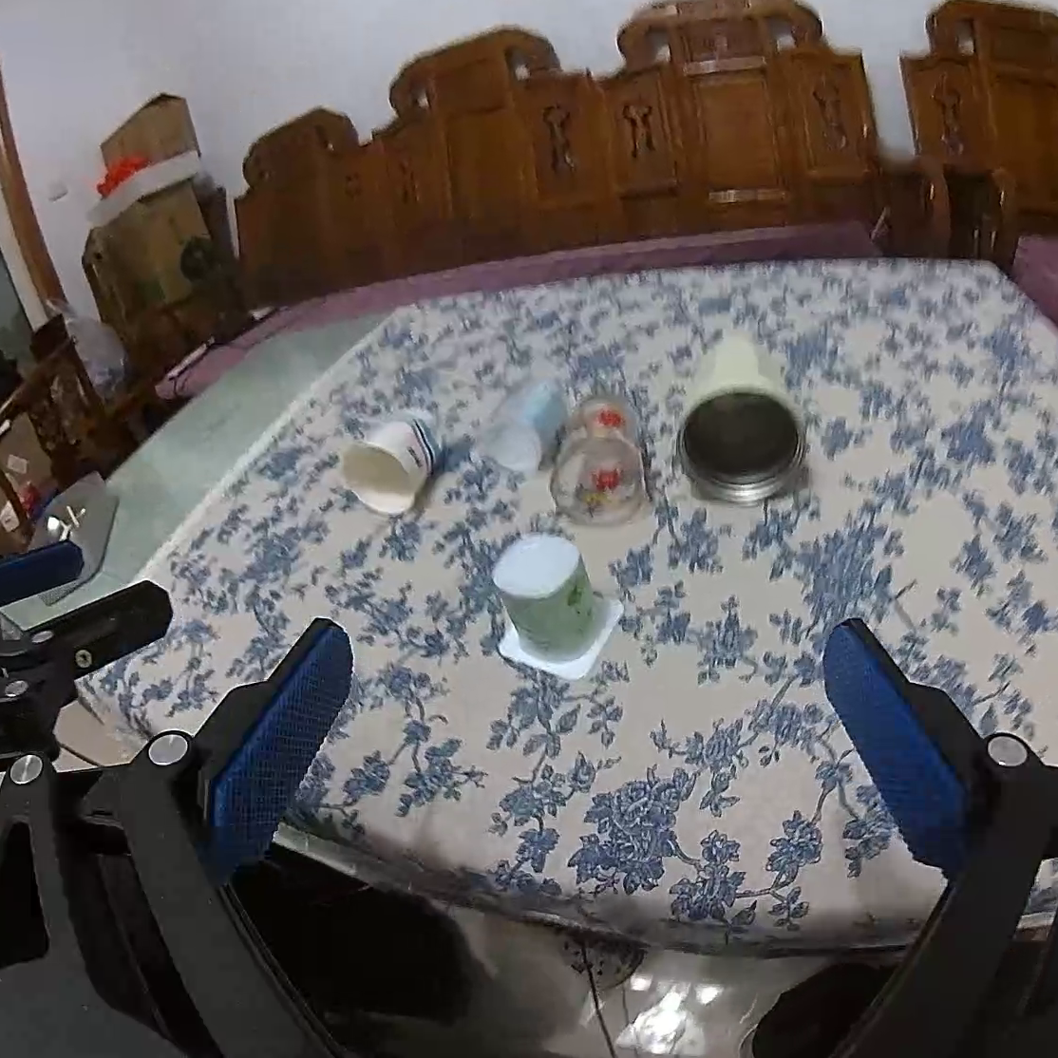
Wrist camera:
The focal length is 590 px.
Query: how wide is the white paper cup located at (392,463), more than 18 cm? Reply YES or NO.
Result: NO
